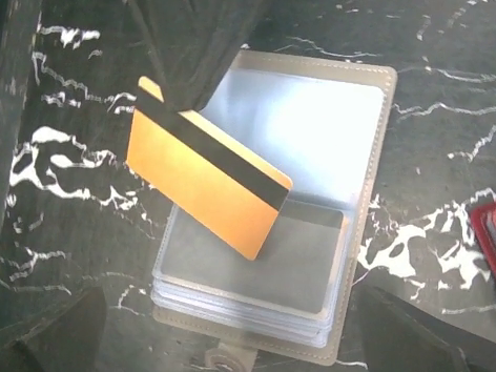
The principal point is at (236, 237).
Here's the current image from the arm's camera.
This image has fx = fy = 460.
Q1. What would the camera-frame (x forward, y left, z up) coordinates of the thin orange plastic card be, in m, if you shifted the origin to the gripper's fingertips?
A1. (0.058, 0.005, 0.043)

